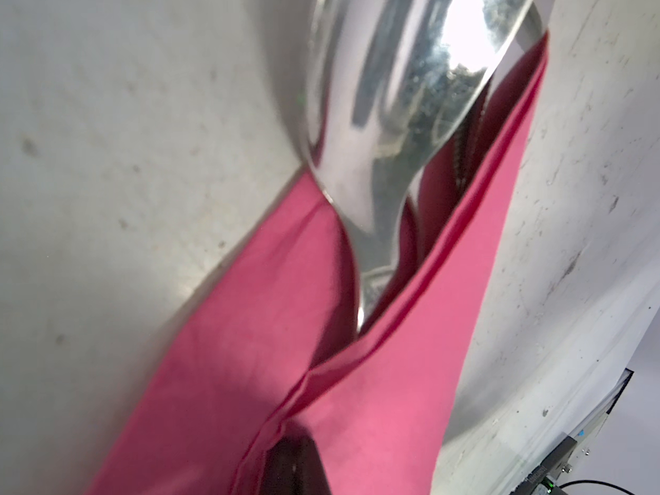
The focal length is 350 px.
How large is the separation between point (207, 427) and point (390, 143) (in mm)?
64

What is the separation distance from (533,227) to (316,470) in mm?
116

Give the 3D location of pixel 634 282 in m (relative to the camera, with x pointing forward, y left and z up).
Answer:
(0.321, -0.252, -0.028)

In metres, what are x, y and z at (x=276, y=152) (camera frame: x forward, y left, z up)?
(0.062, 0.010, 0.016)

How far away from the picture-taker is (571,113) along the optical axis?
0.419 feet

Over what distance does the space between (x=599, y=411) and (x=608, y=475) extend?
18.0 centimetres

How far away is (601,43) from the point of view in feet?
0.403

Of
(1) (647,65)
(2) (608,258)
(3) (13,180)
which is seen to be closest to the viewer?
(3) (13,180)

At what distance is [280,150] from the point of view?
0.062 meters

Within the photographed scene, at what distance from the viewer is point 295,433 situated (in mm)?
87

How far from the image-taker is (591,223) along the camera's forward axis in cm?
18.5

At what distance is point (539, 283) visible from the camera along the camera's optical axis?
0.565 ft

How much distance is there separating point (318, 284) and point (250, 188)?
2.5 centimetres

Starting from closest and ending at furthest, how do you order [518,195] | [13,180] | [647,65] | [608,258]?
[13,180]
[518,195]
[647,65]
[608,258]

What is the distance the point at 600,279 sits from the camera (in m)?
0.239

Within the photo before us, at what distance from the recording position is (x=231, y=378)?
70 mm

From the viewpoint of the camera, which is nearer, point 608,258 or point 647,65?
point 647,65

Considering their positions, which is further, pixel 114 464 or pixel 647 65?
pixel 647 65

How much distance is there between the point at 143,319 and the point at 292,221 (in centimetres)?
3.1

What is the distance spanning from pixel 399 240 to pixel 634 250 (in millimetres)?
267

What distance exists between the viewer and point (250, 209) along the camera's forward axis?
0.063m

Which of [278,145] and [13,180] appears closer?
[13,180]

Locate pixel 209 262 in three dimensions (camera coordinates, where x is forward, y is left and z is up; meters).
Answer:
(0.062, 0.022, -0.003)
